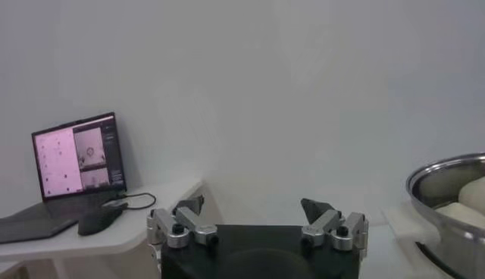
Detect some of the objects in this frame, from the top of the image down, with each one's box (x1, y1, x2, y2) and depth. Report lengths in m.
1. black laptop: [0, 113, 127, 243]; 0.824 m
2. silver metal bowl: [406, 153, 485, 279]; 0.266 m
3. white round object: [458, 177, 485, 215]; 0.390 m
4. white round object: [436, 202, 485, 230]; 0.323 m
5. black computer mouse: [78, 203, 128, 236]; 0.513 m

